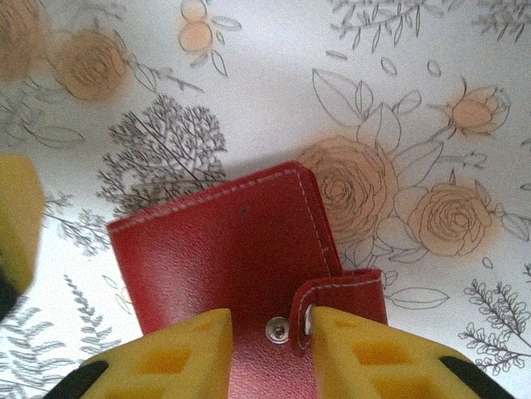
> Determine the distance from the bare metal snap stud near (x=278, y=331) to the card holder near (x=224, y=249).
3.0 centimetres.
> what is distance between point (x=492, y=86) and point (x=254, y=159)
8.8 centimetres.
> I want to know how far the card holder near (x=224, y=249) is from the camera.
9.9 centimetres.
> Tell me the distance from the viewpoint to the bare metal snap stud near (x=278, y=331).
9.9 centimetres.
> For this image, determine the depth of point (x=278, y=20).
11.7 centimetres.
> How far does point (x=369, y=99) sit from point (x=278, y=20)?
4.4 centimetres.
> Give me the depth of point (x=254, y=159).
12.1 centimetres.
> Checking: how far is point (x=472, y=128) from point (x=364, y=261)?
6.1 centimetres.
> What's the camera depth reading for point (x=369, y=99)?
11.6 centimetres.
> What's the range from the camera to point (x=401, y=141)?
11.6 centimetres.
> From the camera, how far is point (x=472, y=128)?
11.4 centimetres.
